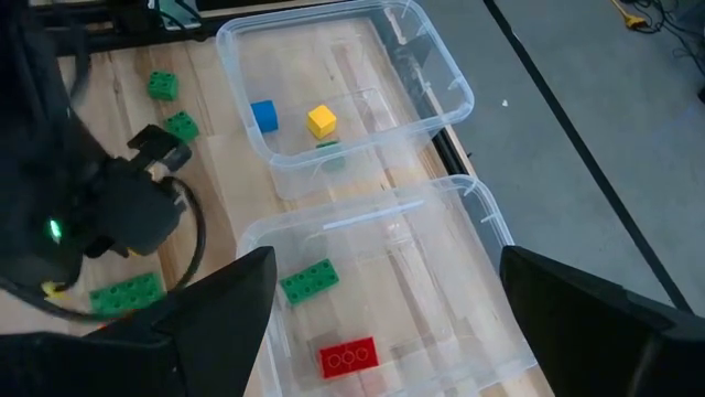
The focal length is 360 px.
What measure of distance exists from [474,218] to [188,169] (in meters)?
0.363

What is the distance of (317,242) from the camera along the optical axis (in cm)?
46.8

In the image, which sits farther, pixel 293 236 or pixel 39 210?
pixel 293 236

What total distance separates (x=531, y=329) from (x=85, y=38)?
636 mm

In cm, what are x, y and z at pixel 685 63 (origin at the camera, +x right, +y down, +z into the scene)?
(206.1, -85.3, 224.0)

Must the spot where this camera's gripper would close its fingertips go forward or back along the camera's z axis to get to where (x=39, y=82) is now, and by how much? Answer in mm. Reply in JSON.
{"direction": "forward", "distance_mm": 87}

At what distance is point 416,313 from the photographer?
1.504 ft

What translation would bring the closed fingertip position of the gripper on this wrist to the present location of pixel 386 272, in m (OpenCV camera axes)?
(0.025, 0.079, 0.361)

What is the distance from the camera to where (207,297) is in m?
0.072

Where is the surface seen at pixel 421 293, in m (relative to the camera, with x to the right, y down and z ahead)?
(0.082, 0.125, 0.469)

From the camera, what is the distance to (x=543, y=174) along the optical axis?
1.679 metres

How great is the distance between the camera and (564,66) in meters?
1.994

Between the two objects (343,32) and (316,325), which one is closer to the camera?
(316,325)

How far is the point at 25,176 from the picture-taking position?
20.2 cm

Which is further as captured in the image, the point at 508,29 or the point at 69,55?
the point at 508,29

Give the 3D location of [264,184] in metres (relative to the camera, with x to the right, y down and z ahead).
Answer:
(-0.127, -0.019, 0.482)

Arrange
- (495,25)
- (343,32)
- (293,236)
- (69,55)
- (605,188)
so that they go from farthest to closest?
(495,25) → (605,188) → (343,32) → (69,55) → (293,236)

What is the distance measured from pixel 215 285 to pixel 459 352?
1.450 feet

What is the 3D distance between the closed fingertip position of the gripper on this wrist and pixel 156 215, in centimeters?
25.3

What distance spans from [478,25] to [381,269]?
1944 millimetres

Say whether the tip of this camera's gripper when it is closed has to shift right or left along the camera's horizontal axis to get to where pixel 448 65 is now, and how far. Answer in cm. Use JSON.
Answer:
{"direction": "right", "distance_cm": 9.7}

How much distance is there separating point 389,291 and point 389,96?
30.7 cm

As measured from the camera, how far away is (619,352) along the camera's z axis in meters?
0.064

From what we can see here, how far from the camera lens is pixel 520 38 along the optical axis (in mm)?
2011

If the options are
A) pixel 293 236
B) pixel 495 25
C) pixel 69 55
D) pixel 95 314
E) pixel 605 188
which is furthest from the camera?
pixel 495 25

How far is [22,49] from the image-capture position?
18.8 cm

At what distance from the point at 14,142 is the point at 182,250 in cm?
25.1
